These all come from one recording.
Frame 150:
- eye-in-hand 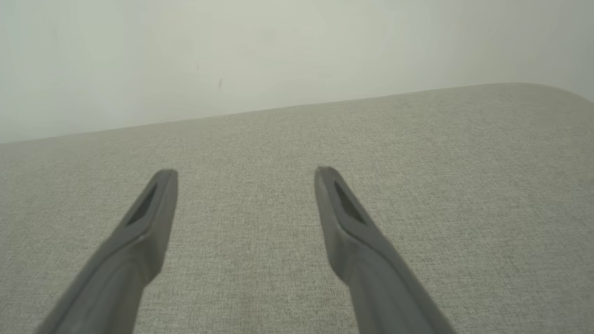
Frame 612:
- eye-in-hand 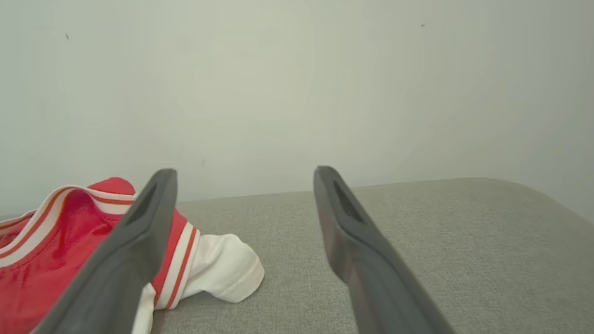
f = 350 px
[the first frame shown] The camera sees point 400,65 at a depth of 60.9 cm.
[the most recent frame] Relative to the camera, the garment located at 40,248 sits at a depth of 22.9 cm.
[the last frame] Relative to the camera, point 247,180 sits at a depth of 63.8 cm.
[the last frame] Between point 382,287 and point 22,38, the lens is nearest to point 382,287.
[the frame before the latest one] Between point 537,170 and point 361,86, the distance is 37.0 cm.
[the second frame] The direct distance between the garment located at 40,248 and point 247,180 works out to 42.1 cm.
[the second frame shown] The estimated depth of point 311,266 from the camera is 32.5 cm.
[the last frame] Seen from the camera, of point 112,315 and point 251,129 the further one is point 251,129.
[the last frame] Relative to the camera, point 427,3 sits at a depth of 55.9 cm.
